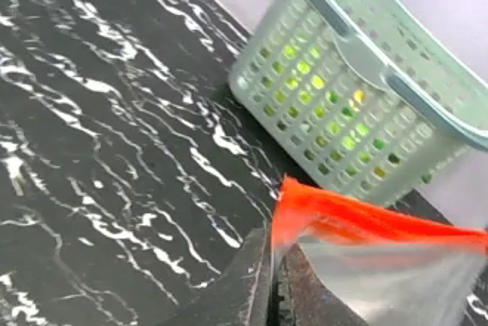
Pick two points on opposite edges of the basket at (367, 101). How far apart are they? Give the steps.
Real span: about 23.5 cm
Edge pixels: (271, 6), (438, 169)
Span in the image = sqrt((438 - 271)^2 + (169 - 6)^2) = 233 px
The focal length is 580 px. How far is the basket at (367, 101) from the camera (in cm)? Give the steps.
Distance = focal length * real span / span in the image = 580 * 23.5 / 233 = 58.5 cm
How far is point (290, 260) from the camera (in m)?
0.12
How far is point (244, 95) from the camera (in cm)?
64.5
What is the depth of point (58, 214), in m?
0.42
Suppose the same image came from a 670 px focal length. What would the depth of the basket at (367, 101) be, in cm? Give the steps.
Distance = focal length * real span / span in the image = 670 * 23.5 / 233 = 67.6 cm
